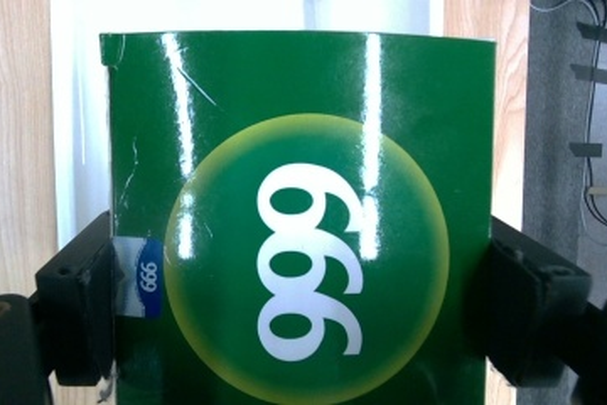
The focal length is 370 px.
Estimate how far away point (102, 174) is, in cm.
26.8
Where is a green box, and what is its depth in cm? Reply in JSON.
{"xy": [302, 139], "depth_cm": 7.0}
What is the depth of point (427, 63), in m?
0.069
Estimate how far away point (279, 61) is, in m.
0.068
